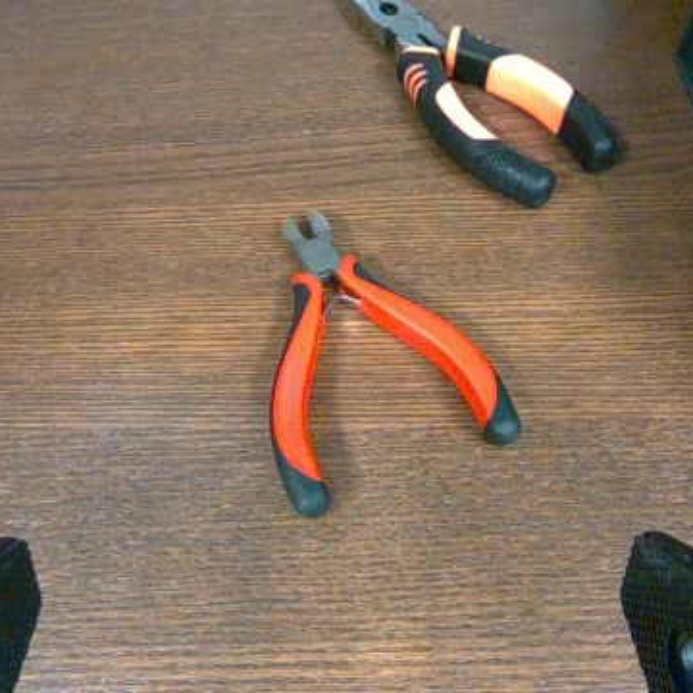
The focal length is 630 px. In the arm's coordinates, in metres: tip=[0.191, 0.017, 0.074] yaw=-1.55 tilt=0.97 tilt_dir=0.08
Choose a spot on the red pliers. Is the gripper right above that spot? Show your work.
Red pliers: at (412, 324)
Where the gripper would land: (355, 625)
Error right in the picture ≈ 0.020 m
Error up in the picture ≈ 0.089 m
Picture right, in the arm's axes = (cos(yaw), sin(yaw)) = (cos(-1.55), sin(-1.55)) = (0.021, -1.000)
Picture up, in the arm's axes = (-sin(yaw), cos(yaw)) = (1.000, 0.021)
Move = error right × picture right + error up × picture up = 0.020 × (0.021, -1.000) + 0.089 × (1.000, 0.021) = (0.089, -0.018) m
New position = tip + move = (0.191, 0.017) + (0.089, -0.018) = (0.280, -0.001) m
Distance to move = √(0.089² + (-0.018)²) = 0.091 m
Lined up (within 0.02 m)? 0.091 ≥ 0.02, so no
